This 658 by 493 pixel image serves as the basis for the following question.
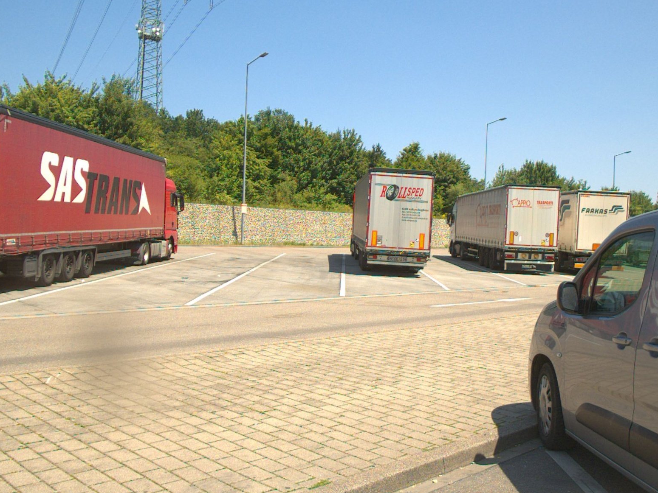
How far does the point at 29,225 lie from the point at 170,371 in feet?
35.8

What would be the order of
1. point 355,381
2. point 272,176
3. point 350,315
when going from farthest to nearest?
point 272,176, point 350,315, point 355,381

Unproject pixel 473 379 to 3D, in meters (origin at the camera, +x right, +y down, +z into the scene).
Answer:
(1.51, 1.33, 7.15)

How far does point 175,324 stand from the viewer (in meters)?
12.0

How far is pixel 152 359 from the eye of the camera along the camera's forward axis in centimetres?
759

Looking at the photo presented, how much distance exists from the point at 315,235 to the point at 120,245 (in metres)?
29.7

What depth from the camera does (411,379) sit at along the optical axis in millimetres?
7037

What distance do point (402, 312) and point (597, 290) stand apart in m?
9.99

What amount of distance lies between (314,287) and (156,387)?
14.5 metres

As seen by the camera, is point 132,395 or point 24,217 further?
point 24,217

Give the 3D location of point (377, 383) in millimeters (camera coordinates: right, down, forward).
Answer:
(478, 1305, 6820)

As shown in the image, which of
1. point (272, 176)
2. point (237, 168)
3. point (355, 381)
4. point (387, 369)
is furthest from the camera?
point (272, 176)

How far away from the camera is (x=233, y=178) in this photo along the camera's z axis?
168ft

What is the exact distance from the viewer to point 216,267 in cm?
2678

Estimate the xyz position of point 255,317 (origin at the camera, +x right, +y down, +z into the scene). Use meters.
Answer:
(-1.40, 1.30, 13.13)

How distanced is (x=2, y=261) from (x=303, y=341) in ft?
34.3

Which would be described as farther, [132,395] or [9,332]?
[9,332]

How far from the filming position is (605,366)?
4161 mm

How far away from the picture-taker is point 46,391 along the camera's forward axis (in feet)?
20.4

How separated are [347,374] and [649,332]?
3892mm

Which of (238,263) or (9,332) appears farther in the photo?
(238,263)

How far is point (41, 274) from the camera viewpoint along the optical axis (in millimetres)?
17415

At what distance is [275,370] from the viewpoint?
7.26 meters
